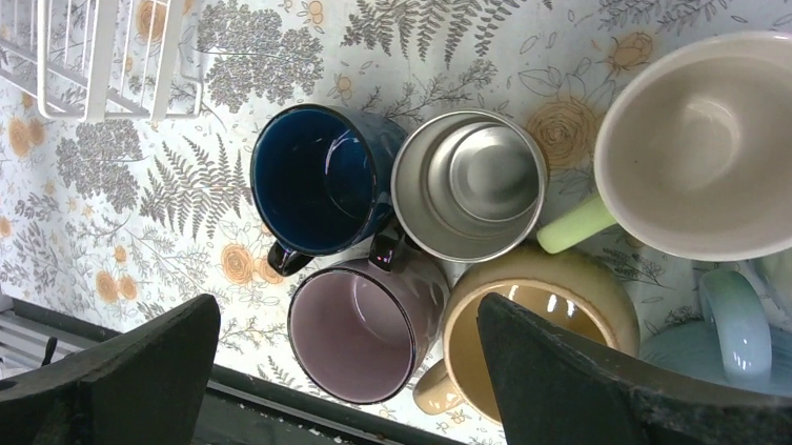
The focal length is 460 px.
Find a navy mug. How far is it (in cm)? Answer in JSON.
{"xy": [325, 148], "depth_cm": 33.8}
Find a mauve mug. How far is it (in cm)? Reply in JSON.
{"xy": [366, 309], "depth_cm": 35.0}
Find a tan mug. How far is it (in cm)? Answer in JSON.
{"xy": [561, 283], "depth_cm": 21.4}
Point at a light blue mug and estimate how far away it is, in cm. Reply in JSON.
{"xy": [728, 350], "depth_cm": 19.7}
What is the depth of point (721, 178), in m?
0.241
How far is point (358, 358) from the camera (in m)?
0.319
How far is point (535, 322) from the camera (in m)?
0.110
